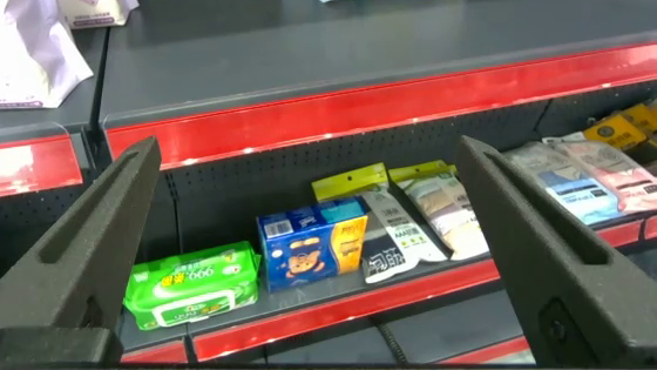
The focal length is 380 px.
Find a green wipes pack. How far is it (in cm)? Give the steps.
Pixel: (189, 287)
Edge pixels: (186, 253), (200, 320)
Size in pixels = √((200 − 186)² + (320 − 253)²) = 68 px
Real size ≈ 10.6 cm
Distance from the camera = focal length × real size / size in pixels = 380 × 10.6 / 68 = 59.2 cm
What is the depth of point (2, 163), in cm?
29.3
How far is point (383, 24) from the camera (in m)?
0.417
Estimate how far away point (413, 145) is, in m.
0.818
